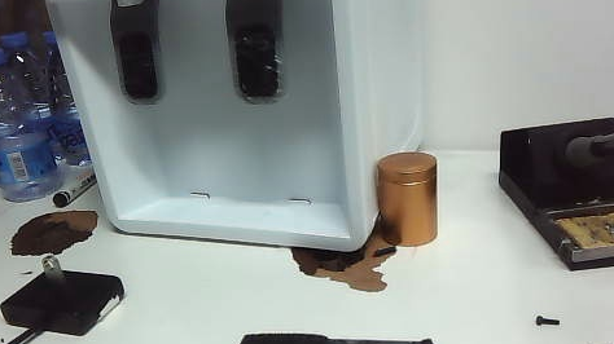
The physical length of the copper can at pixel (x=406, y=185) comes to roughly 0.074 metres.
